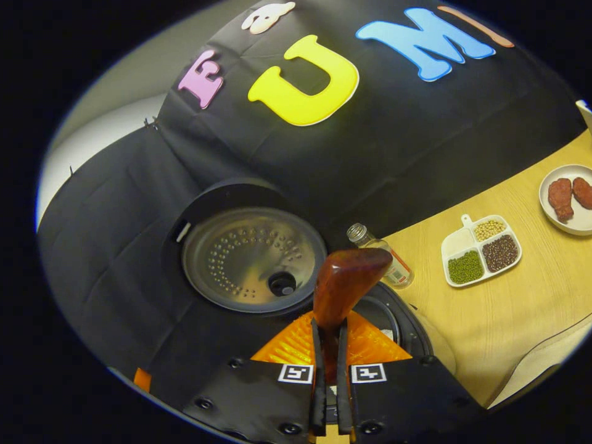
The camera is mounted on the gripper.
depth excess of point x=177, y=246 over the spoon handle near x=344, y=283 (m): 0.152
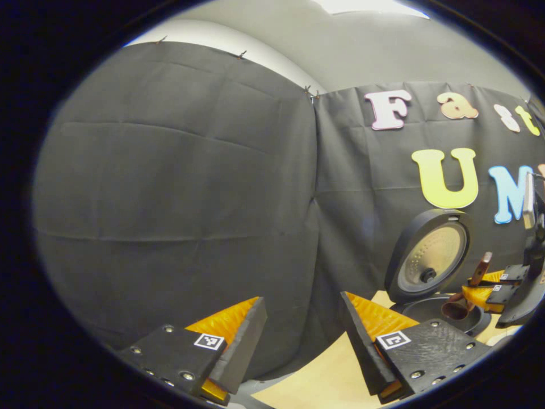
depth excess of point x=424, y=151 over point x=184, y=304 (m): 0.170
